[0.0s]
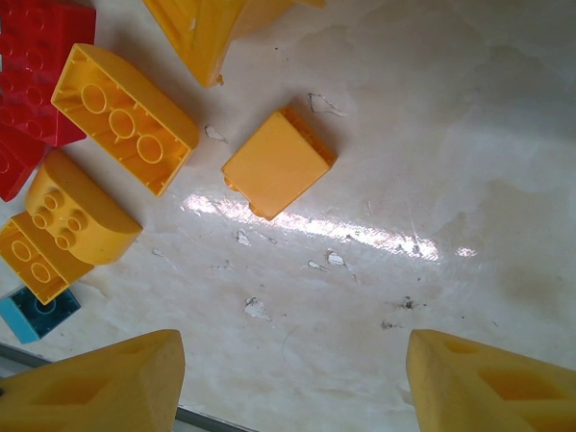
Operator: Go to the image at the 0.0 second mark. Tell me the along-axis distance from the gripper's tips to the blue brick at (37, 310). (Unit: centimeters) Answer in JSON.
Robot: {"result_cm": 10.9}
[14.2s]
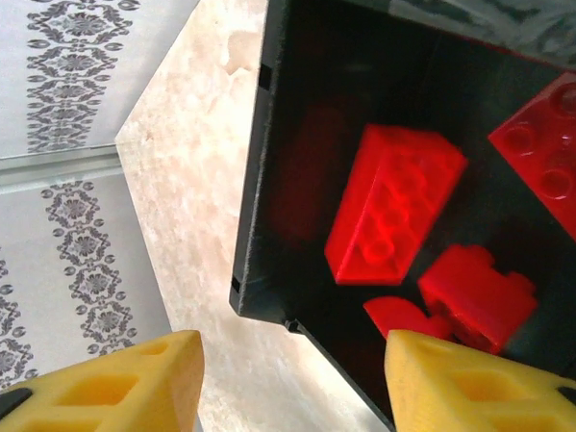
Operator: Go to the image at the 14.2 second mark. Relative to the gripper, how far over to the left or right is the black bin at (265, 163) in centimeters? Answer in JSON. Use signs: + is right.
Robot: {"right_cm": -1.0}
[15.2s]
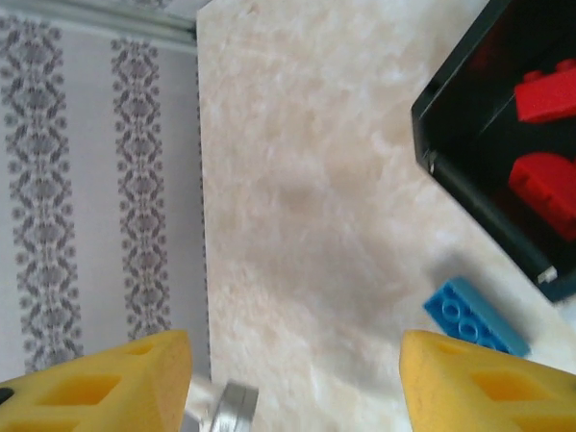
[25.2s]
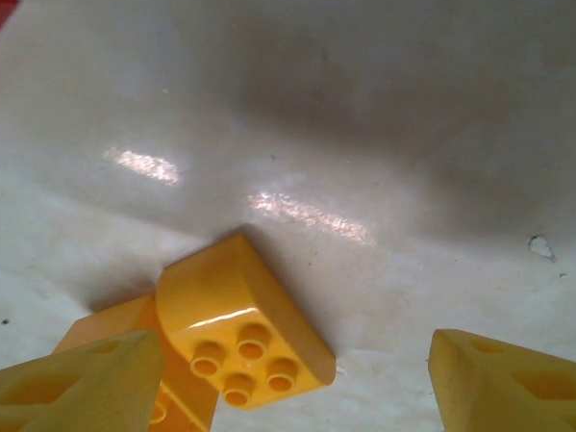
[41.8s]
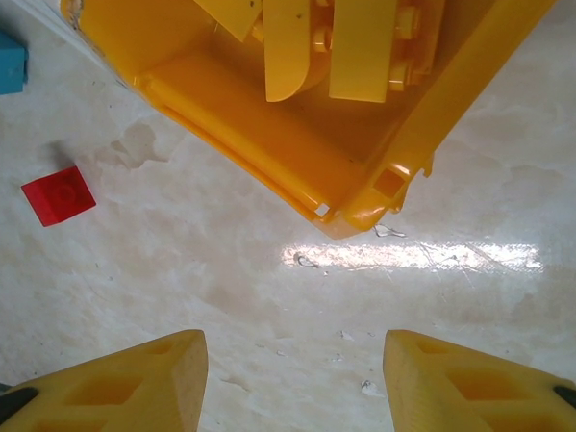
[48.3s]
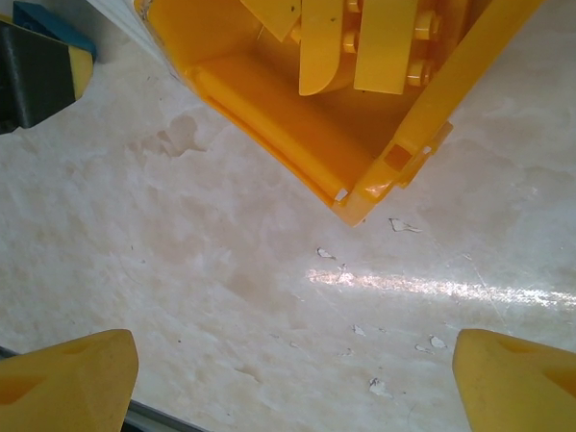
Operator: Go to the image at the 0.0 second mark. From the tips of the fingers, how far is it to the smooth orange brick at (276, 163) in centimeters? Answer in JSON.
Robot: {"result_cm": 8.1}
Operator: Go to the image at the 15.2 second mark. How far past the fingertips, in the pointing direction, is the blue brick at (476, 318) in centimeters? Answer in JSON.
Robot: {"result_cm": 12.5}
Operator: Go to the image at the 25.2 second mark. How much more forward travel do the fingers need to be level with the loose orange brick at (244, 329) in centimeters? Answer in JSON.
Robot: {"result_cm": 1.3}
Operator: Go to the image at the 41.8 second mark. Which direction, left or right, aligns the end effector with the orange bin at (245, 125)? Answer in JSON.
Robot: {"result": "left"}
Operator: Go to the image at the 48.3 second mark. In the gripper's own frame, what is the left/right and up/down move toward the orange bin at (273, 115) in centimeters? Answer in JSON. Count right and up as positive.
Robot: {"right_cm": -1.0, "up_cm": 3.3}
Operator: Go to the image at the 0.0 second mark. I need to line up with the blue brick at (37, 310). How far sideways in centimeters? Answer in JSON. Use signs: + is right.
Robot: {"right_cm": -15.7}
